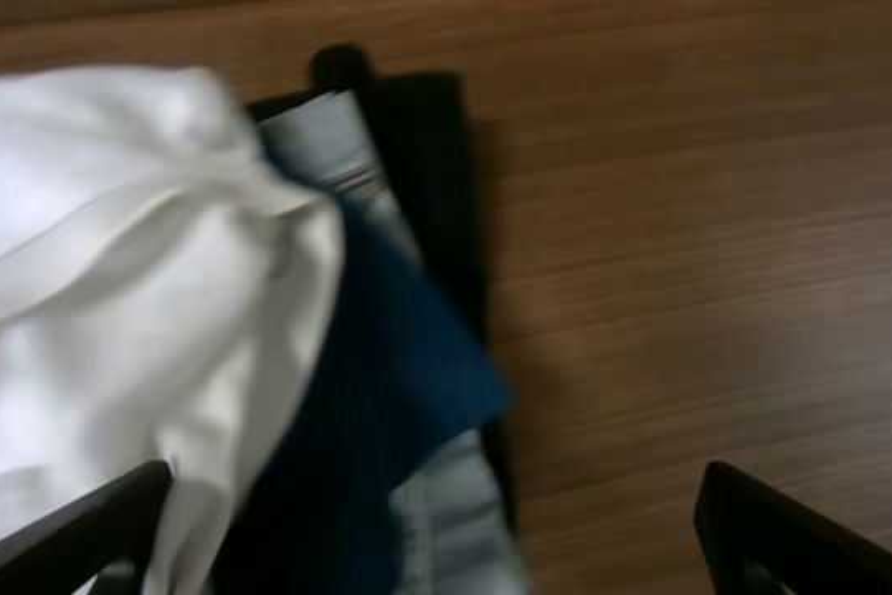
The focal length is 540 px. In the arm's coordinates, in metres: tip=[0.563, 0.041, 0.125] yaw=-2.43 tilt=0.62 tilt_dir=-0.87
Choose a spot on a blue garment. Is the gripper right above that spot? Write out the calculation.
Blue garment: pixel (405, 387)
Where the gripper would land: (435, 447)
Gap right in the image ~ -0.010 m
Gap up in the image ~ 0.018 m
Image right, in the arm's axes = (cos(yaw), sin(yaw)) = (cos(-2.43), sin(-2.43)) = (-0.757, -0.653)
Image up, in the arm's axes = (-sin(yaw), cos(yaw)) = (0.653, -0.757)
Move = gap right * image right + gap up * image up = -0.010 * (-0.757, -0.653) + 0.018 * (0.653, -0.757) = (0.019, -0.007) m
Target = tip + move = (0.563, 0.041) + (0.019, -0.007) = (0.582, 0.034) m
Distance to move = sqrt(0.019**2 + (-0.007)**2) = 0.02025 m
Lined up (within 0.02 m)? 0.02025 >= 0.02, so no
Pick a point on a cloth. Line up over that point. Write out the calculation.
Cloth: pixel (128, 261)
Where the gripper would land: (435, 447)
Gap right in the image ~ -0.068 m
Gap up in the image ~ 0.044 m
Image right, in the arm's axes = (cos(yaw), sin(yaw)) = (cos(-2.43), sin(-2.43)) = (-0.757, -0.653)
Image up, in the arm's axes = (-sin(yaw), cos(yaw)) = (0.653, -0.757)
Move = gap right * image right + gap up * image up = -0.068 * (-0.757, -0.653) + 0.044 * (0.653, -0.757) = (0.080, 0.011) m
Target = tip + move = (0.563, 0.041) + (0.080, 0.011) = (0.643, 0.052) m
Distance to move = sqrt(0.080**2 + 0.011**2) = 0.081 m
Lined up before the move (within 0.02 m)? 0.081 >= 0.02, so no
